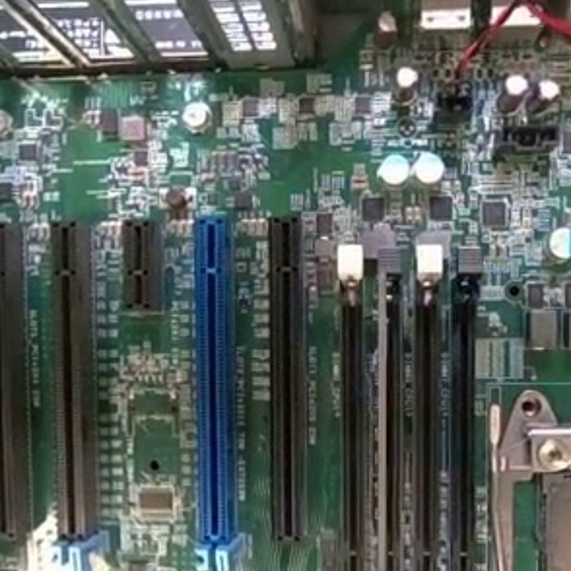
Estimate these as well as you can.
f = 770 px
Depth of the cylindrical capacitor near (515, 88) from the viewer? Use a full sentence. The distance from the camera to the cylindrical capacitor near (515, 88) is 19.9 cm.
